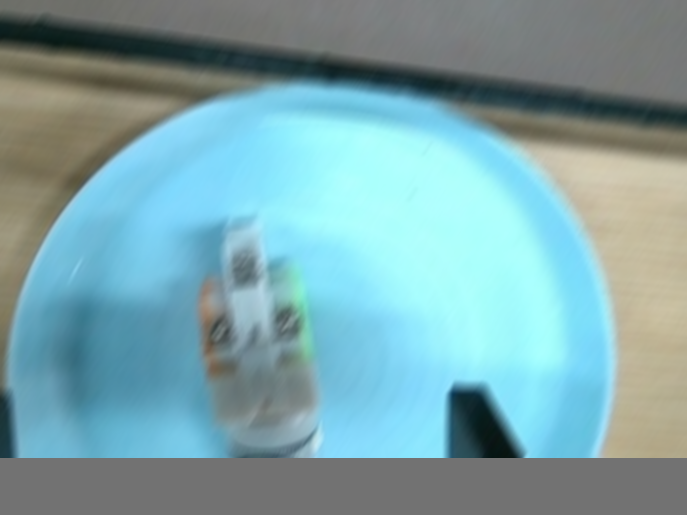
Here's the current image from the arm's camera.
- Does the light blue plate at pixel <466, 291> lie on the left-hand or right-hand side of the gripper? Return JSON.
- {"estimate": "right"}
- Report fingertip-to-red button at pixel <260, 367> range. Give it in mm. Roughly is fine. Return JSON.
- {"estimate_mm": 35}
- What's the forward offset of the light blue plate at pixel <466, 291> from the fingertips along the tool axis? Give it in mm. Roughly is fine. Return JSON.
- {"estimate_mm": 73}
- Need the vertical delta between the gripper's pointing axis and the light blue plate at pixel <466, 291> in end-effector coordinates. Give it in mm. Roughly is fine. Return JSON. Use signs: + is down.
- {"down_mm": -3}
